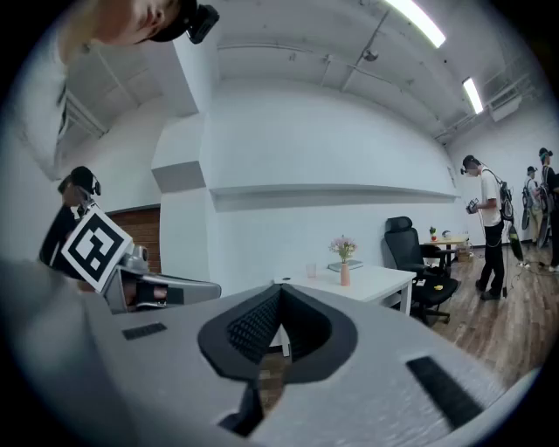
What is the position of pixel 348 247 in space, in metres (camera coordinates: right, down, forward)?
(0.397, 0.163, 0.708)

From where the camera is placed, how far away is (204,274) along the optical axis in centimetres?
79.4

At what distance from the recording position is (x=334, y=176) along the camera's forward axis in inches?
43.02

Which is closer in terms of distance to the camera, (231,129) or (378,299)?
(378,299)

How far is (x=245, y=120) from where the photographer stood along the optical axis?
1.06m

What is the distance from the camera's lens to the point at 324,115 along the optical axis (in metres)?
1.23

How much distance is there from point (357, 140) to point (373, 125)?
594mm

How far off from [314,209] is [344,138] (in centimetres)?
87.1

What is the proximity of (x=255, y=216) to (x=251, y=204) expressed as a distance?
0.11 meters

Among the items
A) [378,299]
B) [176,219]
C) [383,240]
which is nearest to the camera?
[378,299]

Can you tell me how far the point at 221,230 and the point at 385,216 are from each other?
1754 mm

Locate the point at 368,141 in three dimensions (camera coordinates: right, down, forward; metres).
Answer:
(1.053, -0.932, 1.262)

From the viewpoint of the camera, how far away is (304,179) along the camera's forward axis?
1046 millimetres

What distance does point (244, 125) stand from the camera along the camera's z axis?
3.459 ft

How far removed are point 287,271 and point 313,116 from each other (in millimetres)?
1597

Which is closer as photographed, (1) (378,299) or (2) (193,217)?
(1) (378,299)

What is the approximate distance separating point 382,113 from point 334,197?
6.260ft

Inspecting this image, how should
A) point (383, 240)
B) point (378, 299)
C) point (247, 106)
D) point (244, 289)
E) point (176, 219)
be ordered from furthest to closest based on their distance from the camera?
point (383, 240), point (247, 106), point (244, 289), point (176, 219), point (378, 299)

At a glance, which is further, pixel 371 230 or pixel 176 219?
pixel 371 230

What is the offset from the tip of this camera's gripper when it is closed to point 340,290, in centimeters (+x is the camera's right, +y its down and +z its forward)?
(33.2, 32.9, 51.8)

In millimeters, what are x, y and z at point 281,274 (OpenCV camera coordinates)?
(14, 460, 1050)

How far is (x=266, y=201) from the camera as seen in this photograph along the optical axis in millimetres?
1145

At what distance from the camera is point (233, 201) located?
1.11 meters

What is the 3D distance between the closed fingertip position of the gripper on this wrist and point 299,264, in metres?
1.04

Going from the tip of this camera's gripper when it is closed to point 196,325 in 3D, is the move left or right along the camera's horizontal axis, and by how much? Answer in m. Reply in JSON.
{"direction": "left", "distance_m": 0.030}

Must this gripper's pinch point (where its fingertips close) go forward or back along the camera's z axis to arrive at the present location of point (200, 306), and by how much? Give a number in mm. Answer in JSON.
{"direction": "back", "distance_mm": 49}

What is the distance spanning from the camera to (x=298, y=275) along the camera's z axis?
1.01m
